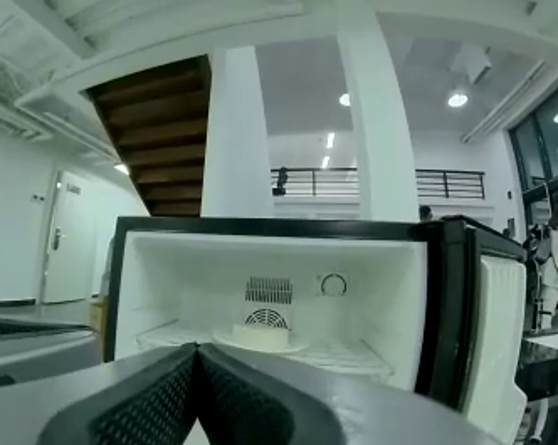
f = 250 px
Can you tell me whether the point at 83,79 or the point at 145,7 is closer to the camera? the point at 145,7
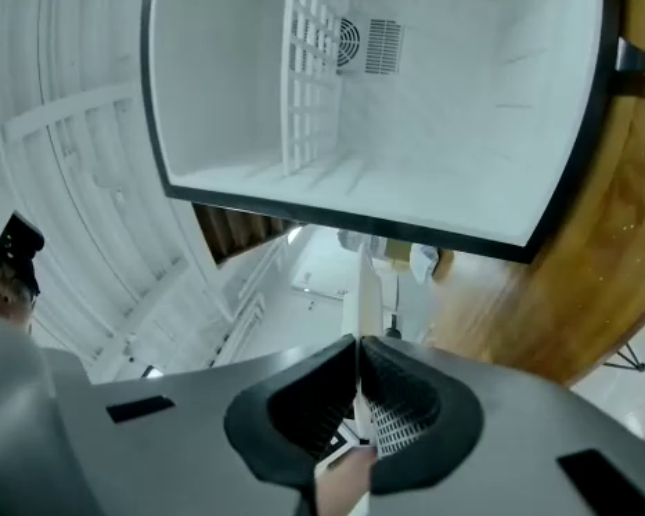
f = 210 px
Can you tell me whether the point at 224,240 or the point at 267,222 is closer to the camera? the point at 224,240
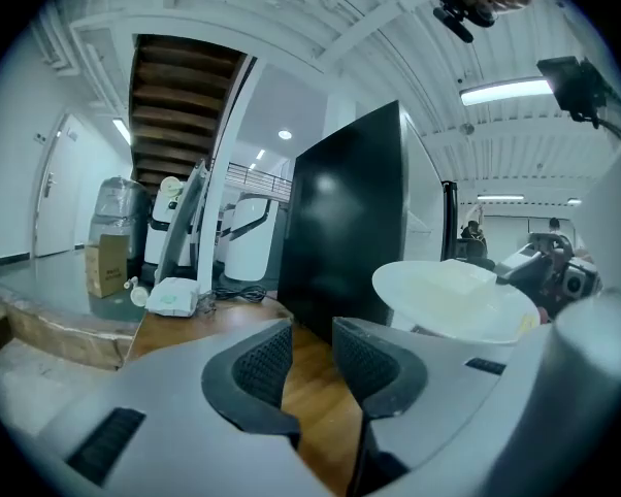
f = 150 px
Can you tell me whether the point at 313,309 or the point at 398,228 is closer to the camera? the point at 398,228
